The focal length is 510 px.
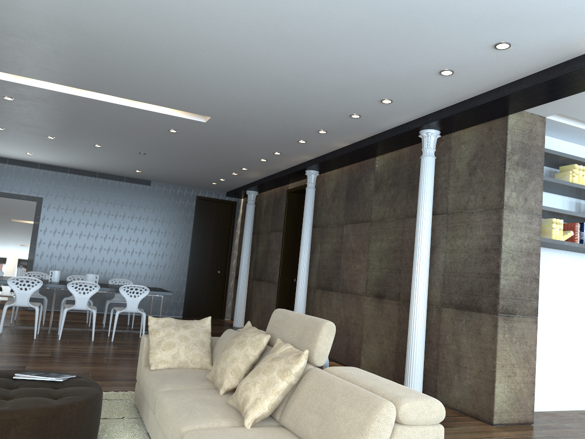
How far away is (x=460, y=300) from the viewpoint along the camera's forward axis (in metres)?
5.17

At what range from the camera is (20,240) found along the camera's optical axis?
10204 mm

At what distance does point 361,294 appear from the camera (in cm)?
689

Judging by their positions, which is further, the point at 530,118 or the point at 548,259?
the point at 548,259

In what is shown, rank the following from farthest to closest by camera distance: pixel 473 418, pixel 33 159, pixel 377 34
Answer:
pixel 33 159 > pixel 473 418 > pixel 377 34

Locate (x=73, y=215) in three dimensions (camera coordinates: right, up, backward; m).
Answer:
(-4.62, 0.08, -10.72)

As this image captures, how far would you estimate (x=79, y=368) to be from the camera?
5329mm

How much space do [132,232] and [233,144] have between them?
483cm

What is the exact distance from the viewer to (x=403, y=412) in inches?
85.8

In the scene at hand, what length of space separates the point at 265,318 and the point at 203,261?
2654mm

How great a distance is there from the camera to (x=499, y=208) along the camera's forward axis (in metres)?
4.85

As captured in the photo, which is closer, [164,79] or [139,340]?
[164,79]

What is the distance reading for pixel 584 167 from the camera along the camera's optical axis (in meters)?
5.34

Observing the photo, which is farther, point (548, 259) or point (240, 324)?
point (240, 324)

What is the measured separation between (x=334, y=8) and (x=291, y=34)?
1.72 ft

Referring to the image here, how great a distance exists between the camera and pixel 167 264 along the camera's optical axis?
11450 mm

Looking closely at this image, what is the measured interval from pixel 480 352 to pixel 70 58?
4759 mm

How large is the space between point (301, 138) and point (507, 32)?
3.49m

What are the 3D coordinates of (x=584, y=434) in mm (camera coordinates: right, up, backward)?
(2652, -1952, -4598)

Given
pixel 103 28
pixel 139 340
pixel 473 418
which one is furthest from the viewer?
pixel 139 340

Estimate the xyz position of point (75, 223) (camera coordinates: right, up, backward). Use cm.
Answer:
(-459, -9, -1072)

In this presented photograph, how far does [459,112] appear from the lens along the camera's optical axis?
16.1ft

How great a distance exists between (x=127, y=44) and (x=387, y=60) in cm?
219
